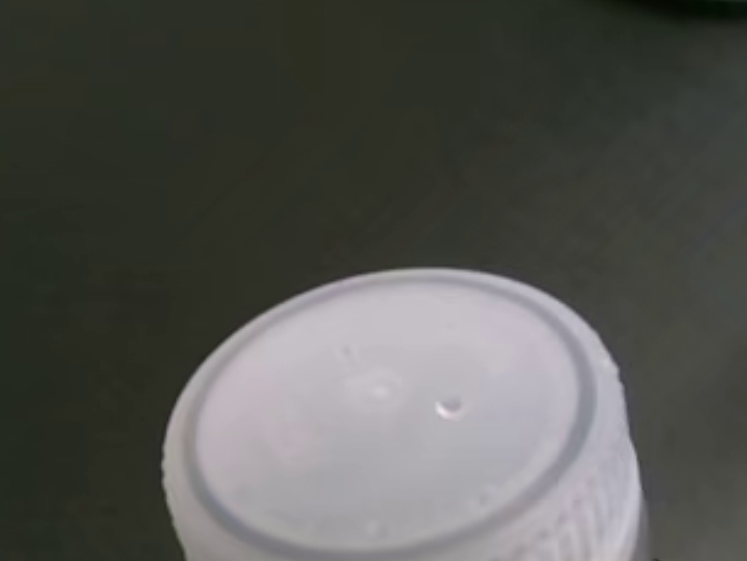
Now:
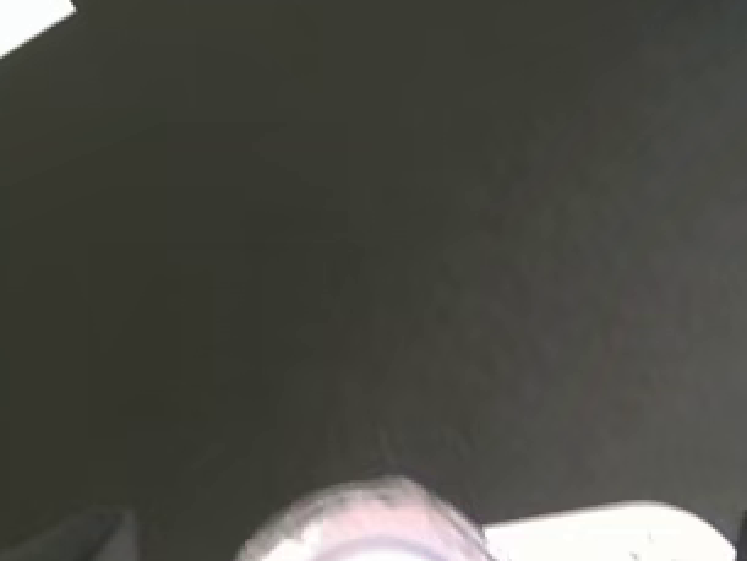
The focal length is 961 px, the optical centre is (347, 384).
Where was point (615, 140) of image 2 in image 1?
[486, 246]
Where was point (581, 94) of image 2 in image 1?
[457, 201]
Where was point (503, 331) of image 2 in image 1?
hidden
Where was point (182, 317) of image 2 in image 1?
[69, 389]
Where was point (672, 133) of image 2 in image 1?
[536, 243]
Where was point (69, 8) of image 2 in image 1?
out of view
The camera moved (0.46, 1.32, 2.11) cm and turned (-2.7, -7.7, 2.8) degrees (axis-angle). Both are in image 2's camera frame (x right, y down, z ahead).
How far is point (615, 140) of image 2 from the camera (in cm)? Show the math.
Match in image 1: (486, 246)
Lens distortion: small
Without the rotation = (486, 246) rotated by (2.7, 7.7, -2.8) degrees = (615, 185)
Shift in y = 185 - 140 = 45 px
Pixels from centre = 185 - 384 = -199 px
Depth = (focal length · move down - pixels from centre · move ahead) / shift = (961 · 1.32 - (-199) · 2.11) / 45 = (1268.52 - (-419.89)) / 45 = 1688.41 / 45 = 37.5 cm
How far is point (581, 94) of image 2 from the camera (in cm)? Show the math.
Match in image 1: (457, 201)
Lens distortion: small
Without the rotation = (457, 201) rotated by (2.7, 7.7, -2.8) degrees = (582, 140)
Shift in y = 140 - 94 = 46 px
Pixels from centre = 140 - 384 = -244 px
Depth = (focal length · move down - pixels from centre · move ahead) / shift = (961 · 1.32 - (-244) · 2.11) / 46 = (1268.52 - (-514.84)) / 46 = 1783.36 / 46 = 38.8 cm
